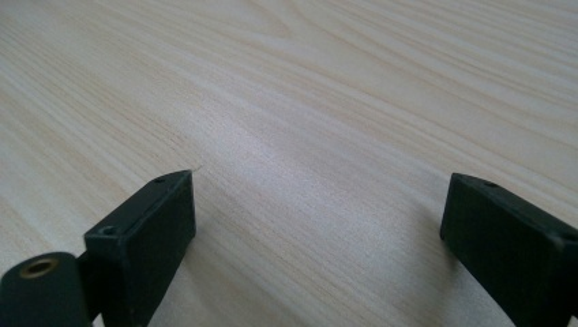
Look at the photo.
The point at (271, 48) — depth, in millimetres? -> 143 millimetres
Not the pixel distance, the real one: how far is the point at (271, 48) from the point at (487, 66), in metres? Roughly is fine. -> 0.10 metres
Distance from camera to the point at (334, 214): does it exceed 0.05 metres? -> yes
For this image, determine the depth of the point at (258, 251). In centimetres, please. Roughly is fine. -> 10 centimetres
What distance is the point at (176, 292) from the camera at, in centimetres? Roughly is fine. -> 9 centimetres
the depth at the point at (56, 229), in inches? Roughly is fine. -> 4 inches
